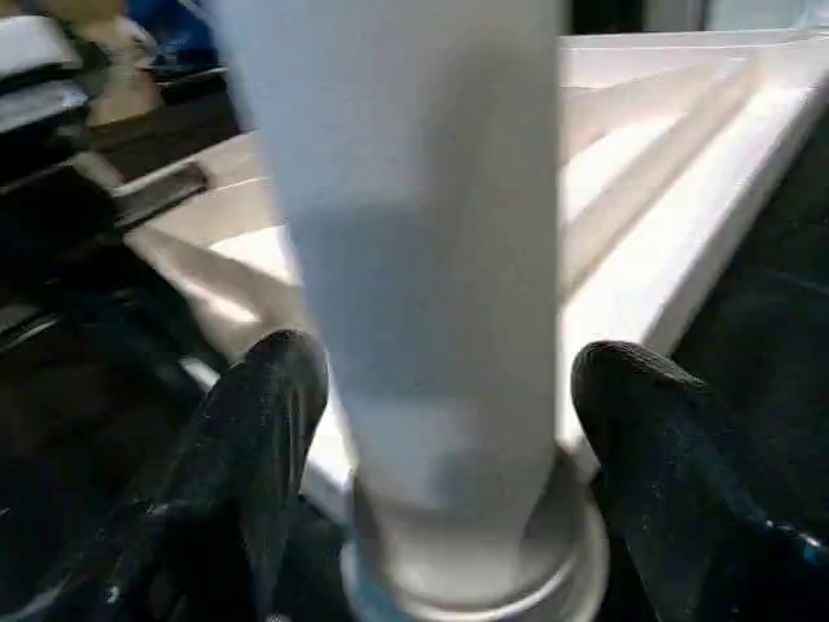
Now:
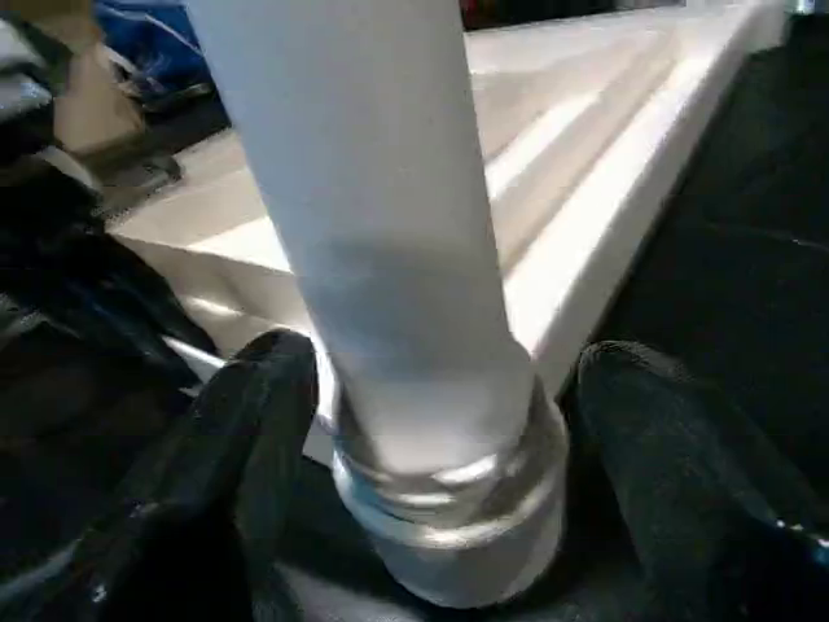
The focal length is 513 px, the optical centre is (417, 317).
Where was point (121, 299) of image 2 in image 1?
[136, 308]
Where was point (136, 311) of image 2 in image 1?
[152, 322]
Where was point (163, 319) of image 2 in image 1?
[180, 333]
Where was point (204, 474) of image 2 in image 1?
on the gripper
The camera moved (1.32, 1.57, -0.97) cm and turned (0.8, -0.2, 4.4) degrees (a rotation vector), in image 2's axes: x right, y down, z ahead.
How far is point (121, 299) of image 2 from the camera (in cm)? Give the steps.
Match in image 1: (136, 308)
Lens distortion: small
Without the rotation = (136, 308) rotated by (-0.8, 0.2, -4.4) degrees = (139, 337)
Parallax in y = 337 - 299 = 38 px
Pixels from centre = 337 - 317 = 20 px
Depth = (focal length · move down - pixels from centre · move ahead) / parallax = (513 · 1.57 - 20 · (-0.97)) / 38 = (805.41 - (-19.4)) / 38 = 824.81 / 38 = 21.7 cm
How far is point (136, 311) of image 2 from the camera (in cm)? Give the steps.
Match in image 1: (152, 322)
Lens distortion: small
Without the rotation = (152, 322) rotated by (-0.8, 0.2, -4.4) degrees = (156, 349)
Parallax in y = 349 - 311 = 38 px
Pixels from centre = 349 - 317 = 32 px
Depth = (focal length · move down - pixels from centre · move ahead) / parallax = (513 · 1.57 - 32 · (-0.97)) / 38 = (805.41 - (-31.04)) / 38 = 836.45 / 38 = 22.0 cm
